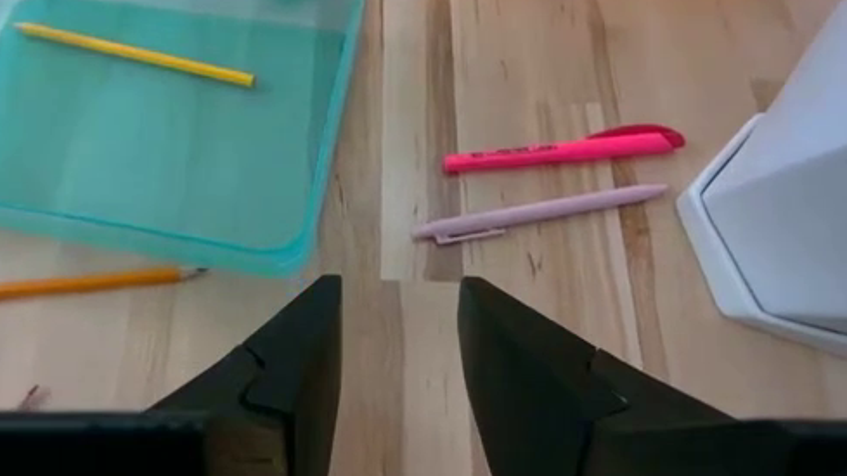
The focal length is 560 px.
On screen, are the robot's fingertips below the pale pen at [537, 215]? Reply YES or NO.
YES.
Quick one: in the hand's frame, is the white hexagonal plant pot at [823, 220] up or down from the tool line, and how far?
2.1 centimetres down.
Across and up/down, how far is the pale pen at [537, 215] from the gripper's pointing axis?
8.8 centimetres right, 5.4 centimetres down.
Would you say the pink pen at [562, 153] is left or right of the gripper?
Right.
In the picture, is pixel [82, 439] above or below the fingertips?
Below.
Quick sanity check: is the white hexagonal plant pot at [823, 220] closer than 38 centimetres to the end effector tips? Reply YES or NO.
YES.
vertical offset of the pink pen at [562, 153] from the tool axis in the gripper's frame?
2.4 centimetres down.
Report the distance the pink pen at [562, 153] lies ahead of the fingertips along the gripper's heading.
21.3 centimetres.
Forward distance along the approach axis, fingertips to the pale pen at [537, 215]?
19.2 centimetres.
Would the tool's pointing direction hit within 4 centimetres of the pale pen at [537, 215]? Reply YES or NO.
NO.
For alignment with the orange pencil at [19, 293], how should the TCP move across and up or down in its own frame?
19.3 centimetres left, 9.1 centimetres down.
